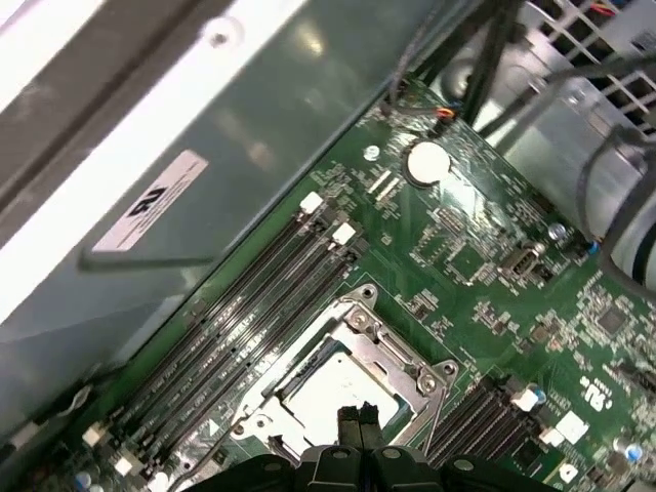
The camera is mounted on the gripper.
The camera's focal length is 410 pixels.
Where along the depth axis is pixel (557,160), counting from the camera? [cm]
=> Pixel (557,160) sits about 21.7 centimetres away.
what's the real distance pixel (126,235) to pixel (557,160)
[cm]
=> Looks like 21.5 centimetres.
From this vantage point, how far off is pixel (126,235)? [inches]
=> Its depth is about 3.7 inches.
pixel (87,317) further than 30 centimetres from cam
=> No.
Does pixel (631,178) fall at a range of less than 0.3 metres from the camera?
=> Yes.
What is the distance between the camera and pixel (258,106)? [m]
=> Looks like 0.101 metres.
